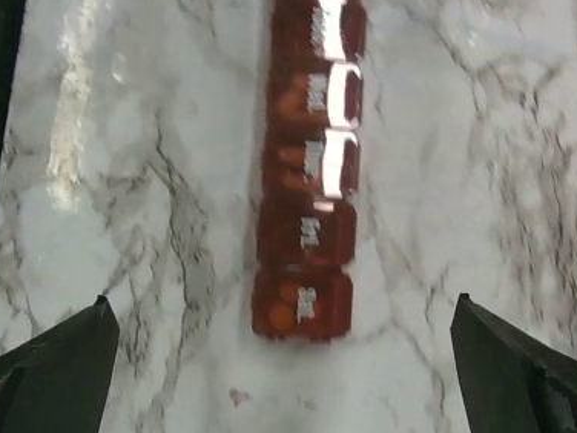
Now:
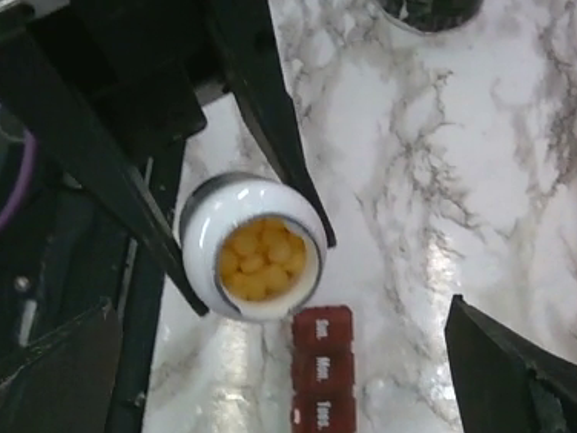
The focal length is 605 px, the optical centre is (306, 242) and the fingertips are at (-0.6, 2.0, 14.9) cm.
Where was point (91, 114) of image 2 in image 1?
out of view
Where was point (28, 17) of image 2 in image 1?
out of view
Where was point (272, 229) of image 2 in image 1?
out of view
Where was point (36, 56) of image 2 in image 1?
out of view
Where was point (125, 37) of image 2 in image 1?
out of view
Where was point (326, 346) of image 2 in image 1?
out of view
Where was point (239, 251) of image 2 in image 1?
out of view
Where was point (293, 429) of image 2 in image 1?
[263, 49]
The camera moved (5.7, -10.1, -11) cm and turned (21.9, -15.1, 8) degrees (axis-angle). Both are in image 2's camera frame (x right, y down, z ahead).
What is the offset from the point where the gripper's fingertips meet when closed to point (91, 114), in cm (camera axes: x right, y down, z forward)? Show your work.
Same point in image 1: out of view, so can't triangulate
Depth ~ 20.3 cm
Right of the camera = (x - centre x) * depth / focal length = (91 - 306) * 20.3 / 605 = -7.2 cm
Down from the camera = (y - centre y) * depth / focal length = (114 - 242) * 20.3 / 605 = -4.3 cm
Offset = (right, down, depth) - fingertips = (-7.2, -4.3, 20.3) - (-0.6, 2.0, 14.9) = (-6.6, -6.3, 5.4) cm
Would the fingertips close on that exact spot? no
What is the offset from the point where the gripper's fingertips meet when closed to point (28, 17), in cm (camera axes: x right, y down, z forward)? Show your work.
Same point in image 1: out of view, so can't triangulate
Depth ~ 18.8 cm
Right of the camera = (x - centre x) * depth / focal length = (28 - 306) * 18.8 / 605 = -8.6 cm
Down from the camera = (y - centre y) * depth / focal length = (17 - 242) * 18.8 / 605 = -7.0 cm
Offset = (right, down, depth) - fingertips = (-8.6, -7.0, 18.8) - (-0.6, 2.0, 14.9) = (-8.0, -9.0, 3.9) cm
Would the fingertips close on that exact spot? no
